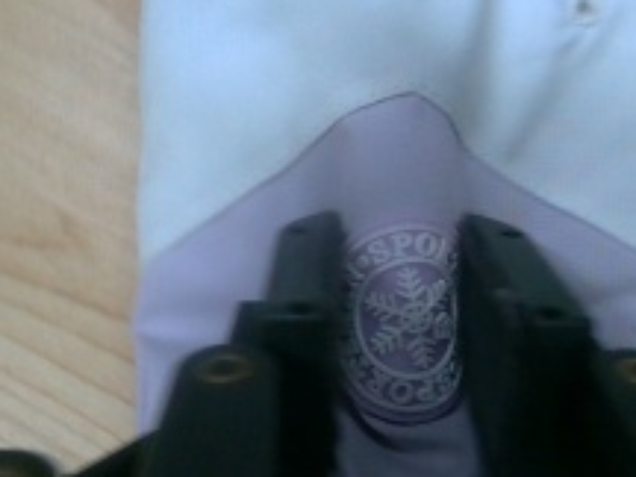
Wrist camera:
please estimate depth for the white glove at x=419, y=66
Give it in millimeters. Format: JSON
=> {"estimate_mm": 115}
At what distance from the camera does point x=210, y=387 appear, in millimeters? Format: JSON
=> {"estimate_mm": 68}
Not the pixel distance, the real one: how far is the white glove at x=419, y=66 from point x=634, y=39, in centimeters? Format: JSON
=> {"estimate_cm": 4.5}
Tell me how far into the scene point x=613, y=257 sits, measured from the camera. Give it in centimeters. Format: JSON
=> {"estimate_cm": 11.0}
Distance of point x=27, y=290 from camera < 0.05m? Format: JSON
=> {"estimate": false}
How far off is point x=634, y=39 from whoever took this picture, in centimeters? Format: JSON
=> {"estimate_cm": 12.3}
